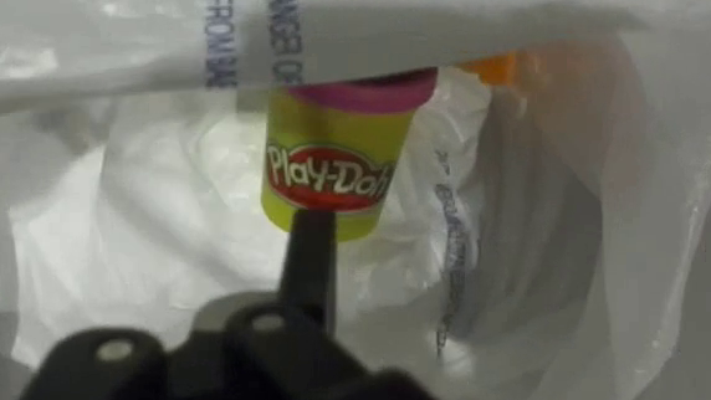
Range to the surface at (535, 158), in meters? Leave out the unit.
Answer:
0.285
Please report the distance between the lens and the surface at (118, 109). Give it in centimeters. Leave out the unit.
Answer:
29.5
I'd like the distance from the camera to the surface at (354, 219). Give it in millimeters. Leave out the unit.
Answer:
259
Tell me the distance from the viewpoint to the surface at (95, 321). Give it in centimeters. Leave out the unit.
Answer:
32.7
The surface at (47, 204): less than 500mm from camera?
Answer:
yes
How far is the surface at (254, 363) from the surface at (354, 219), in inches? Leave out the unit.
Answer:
5.8
